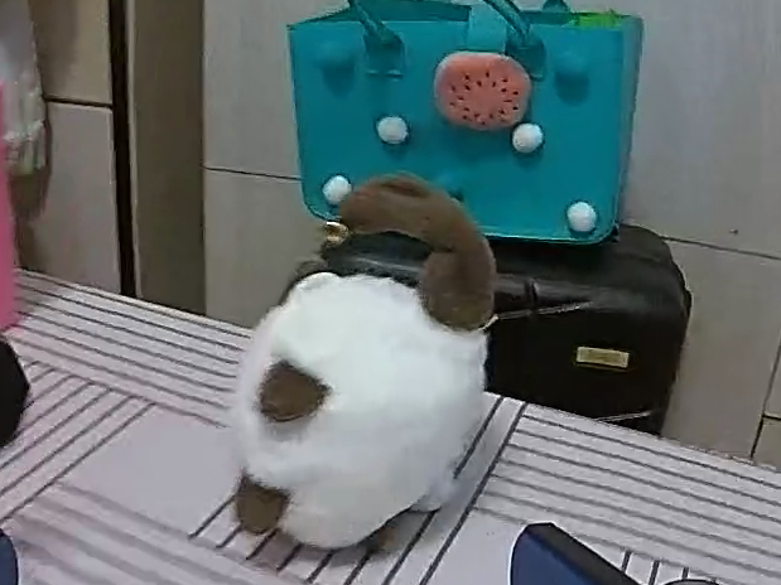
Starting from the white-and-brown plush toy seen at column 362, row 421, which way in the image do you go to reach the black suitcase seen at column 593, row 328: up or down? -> up
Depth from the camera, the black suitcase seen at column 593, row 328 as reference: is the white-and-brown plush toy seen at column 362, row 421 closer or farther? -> closer
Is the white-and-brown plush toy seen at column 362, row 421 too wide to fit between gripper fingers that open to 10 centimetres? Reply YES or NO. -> NO
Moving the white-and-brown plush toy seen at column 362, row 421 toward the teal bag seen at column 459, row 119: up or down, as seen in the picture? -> up
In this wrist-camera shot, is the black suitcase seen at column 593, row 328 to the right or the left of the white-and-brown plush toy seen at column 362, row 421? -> right
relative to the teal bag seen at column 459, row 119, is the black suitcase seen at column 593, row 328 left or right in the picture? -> right
